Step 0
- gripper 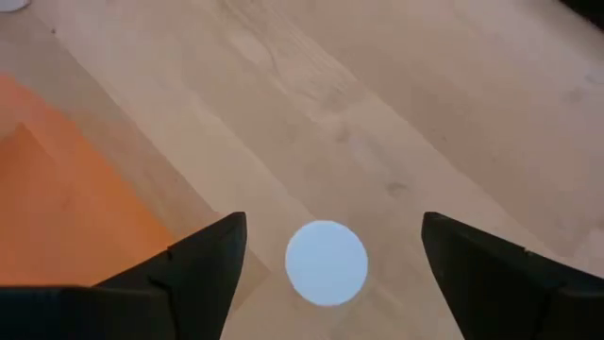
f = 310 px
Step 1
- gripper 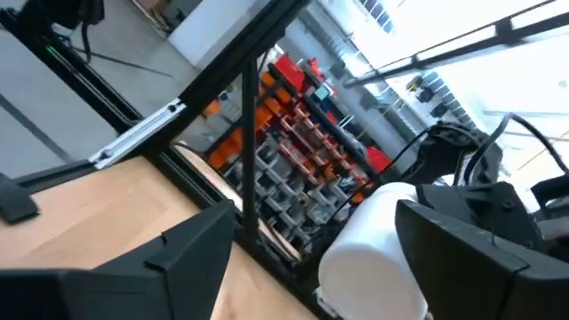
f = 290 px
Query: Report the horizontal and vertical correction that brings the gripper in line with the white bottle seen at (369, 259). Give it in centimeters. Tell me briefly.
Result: 2.4 centimeters to the right and 2.4 centimeters down.
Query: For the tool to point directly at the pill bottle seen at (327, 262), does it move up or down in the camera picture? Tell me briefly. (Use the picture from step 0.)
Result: Looks like down.
